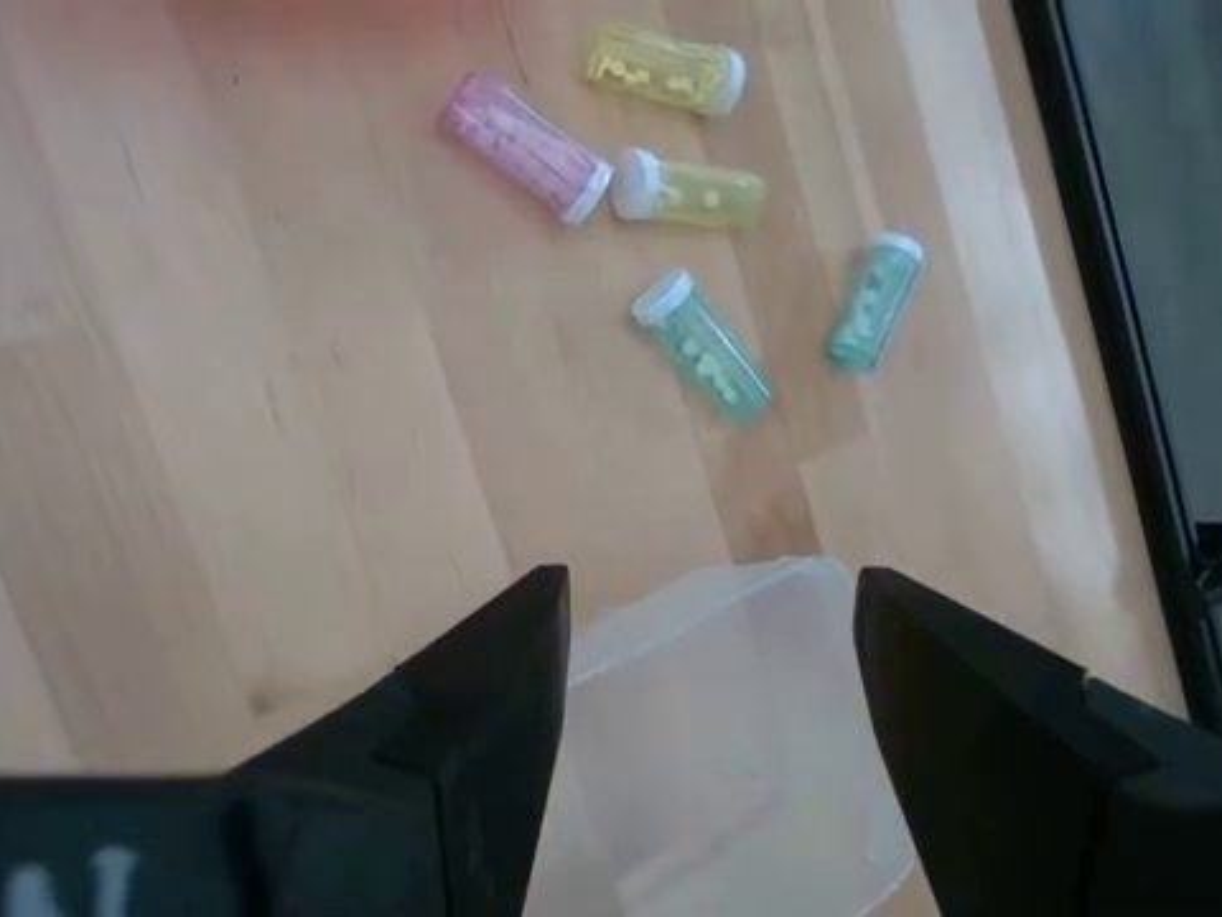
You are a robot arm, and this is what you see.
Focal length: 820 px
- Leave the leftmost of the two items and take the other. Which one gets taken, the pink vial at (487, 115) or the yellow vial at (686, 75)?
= the yellow vial
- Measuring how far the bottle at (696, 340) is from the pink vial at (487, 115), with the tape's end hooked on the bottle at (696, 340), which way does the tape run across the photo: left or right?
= left
